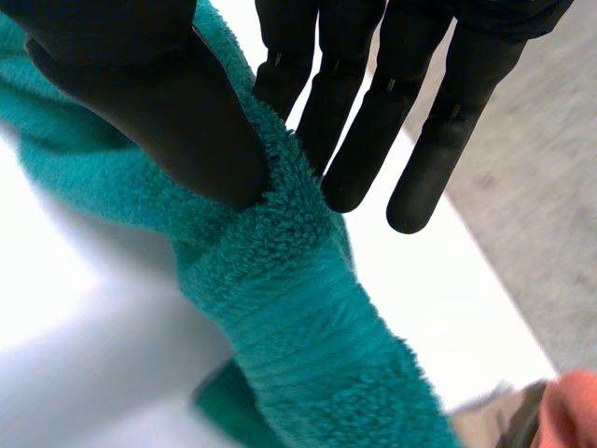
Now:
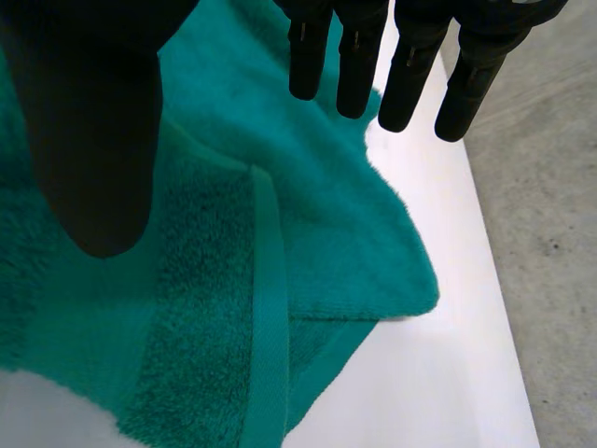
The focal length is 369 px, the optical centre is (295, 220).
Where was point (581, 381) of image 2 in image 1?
[537, 268]
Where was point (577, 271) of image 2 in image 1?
[509, 193]
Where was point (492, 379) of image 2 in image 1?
[479, 292]
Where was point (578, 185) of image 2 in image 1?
[489, 131]
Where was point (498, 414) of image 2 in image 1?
[490, 314]
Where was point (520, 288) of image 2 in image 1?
[476, 219]
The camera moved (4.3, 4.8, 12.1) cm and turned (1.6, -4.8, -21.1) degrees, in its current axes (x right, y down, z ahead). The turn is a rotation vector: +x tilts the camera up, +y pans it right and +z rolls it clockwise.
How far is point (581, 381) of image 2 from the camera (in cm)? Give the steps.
In image 1: (537, 268)
Lens distortion: small
Without the rotation = (537, 268) rotated by (-1.6, 4.8, 21.1) degrees = (547, 377)
Shift in x = 547 - 581 = -34 px
Pixels from centre = 547 - 295 = 252 px
Depth = (focal length * move right - pixels from centre * move ahead) / shift = (369 * 4.3 - 252 * 12.1) / (-34) = (1586.7 - 3049.2) / (-34) = -1462.5 / (-34) = 43.0 cm
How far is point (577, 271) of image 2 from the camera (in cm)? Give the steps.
In image 1: (509, 193)
Lens distortion: small
Without the rotation = (509, 193) rotated by (-1.6, 4.8, 21.1) degrees = (545, 291)
Shift in x = 545 - 577 = -32 px
Pixels from centre = 545 - 295 = 250 px
Depth = (focal length * move right - pixels from centre * move ahead) / shift = (369 * 4.3 - 250 * 12.1) / (-32) = (1586.7 - 3025) / (-32) = -1438.3 / (-32) = 44.9 cm
